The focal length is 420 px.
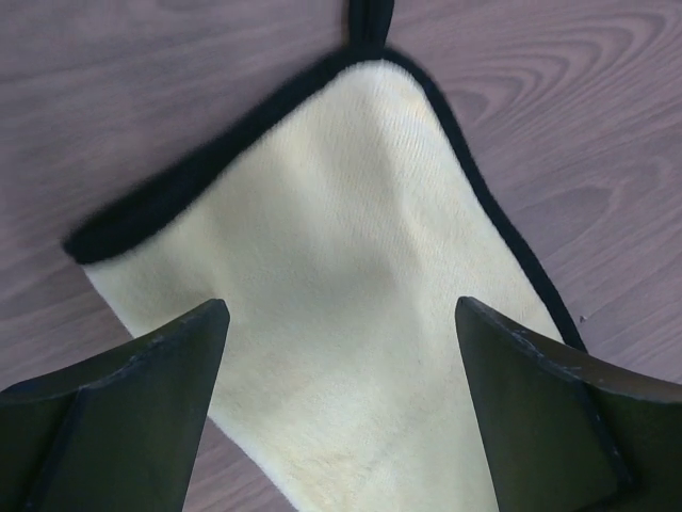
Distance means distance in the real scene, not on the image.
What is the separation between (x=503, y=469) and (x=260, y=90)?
15.0 cm

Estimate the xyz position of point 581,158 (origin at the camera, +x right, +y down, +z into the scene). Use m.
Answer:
(0.117, -0.045, 0.205)

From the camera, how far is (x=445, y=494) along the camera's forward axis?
20.9cm

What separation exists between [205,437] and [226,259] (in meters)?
0.076

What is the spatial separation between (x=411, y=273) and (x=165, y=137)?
0.115 m

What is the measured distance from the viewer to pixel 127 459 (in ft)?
0.271

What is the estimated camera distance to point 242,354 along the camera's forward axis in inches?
6.76

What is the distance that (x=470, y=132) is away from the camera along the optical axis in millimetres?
187

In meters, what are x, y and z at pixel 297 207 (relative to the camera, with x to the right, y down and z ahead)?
(-0.018, -0.018, 0.170)

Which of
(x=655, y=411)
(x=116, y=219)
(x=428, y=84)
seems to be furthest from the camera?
(x=428, y=84)

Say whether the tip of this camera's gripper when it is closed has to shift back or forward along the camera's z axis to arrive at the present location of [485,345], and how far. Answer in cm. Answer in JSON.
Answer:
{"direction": "back", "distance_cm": 2.9}

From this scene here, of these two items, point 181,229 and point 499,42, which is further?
point 499,42

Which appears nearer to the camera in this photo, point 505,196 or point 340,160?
point 340,160

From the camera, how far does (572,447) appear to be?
2.94 inches

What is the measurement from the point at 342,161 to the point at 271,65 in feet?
0.149

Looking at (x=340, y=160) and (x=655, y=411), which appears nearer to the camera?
(x=655, y=411)

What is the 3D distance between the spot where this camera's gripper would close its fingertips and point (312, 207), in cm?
4.3

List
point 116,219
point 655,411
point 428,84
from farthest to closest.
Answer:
point 428,84, point 116,219, point 655,411

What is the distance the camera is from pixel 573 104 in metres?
0.199

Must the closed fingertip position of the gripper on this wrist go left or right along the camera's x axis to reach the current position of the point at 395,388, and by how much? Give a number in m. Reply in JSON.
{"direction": "right", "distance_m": 0.026}

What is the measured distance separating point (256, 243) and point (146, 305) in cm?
4.8

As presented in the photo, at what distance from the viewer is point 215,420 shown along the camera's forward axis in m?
0.173

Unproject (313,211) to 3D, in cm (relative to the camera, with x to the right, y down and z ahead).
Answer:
(-1.2, -1.6, 17.2)

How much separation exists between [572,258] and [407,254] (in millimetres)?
92

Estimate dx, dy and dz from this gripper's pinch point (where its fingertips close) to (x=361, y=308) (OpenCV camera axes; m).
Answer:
(0.010, 0.008, 0.034)

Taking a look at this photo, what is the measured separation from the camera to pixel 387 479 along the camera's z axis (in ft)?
0.652

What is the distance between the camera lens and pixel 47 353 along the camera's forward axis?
6.01 inches
